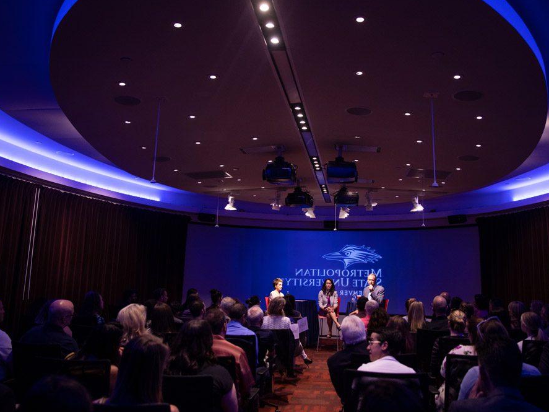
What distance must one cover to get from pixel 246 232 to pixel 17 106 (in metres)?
8.26

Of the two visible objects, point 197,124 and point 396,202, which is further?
point 396,202

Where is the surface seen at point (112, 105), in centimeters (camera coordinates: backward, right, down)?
(-578, -192, -120)

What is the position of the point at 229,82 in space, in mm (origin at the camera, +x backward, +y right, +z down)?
(-5043, -472, -1309)

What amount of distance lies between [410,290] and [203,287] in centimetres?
583

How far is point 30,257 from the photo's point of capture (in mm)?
9414

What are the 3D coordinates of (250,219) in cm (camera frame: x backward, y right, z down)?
(-1409, -68, 39)

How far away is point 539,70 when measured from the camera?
4.34 m

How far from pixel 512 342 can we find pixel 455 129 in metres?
4.58

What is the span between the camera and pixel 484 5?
3430mm

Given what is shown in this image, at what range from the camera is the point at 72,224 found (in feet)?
34.2

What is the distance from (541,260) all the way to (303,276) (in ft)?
20.9

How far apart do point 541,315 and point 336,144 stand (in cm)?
400

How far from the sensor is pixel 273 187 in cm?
1077

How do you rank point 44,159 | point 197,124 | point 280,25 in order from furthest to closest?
point 44,159 > point 197,124 > point 280,25

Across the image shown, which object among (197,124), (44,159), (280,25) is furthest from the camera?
(44,159)

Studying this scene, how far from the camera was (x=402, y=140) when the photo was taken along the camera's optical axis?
688 cm

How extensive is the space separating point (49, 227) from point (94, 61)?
6.15 m

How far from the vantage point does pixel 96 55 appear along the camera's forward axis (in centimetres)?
455

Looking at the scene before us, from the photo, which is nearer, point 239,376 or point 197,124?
point 239,376

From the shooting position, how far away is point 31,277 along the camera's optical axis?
939 cm

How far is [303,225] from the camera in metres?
14.4
